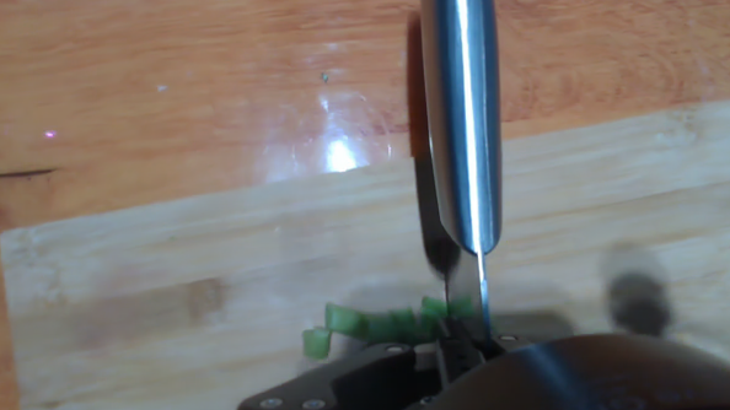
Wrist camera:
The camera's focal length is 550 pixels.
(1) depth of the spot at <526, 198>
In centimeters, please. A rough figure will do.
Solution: 25 cm
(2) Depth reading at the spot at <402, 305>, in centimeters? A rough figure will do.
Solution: 24 cm
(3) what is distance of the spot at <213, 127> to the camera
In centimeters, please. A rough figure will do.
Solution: 26 cm
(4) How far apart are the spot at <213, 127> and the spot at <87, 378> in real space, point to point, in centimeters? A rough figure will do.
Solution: 12 cm
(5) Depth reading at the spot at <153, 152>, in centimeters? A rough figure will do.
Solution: 26 cm
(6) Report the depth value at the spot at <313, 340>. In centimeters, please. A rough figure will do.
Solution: 24 cm
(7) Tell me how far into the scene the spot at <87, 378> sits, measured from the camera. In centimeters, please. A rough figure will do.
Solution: 24 cm
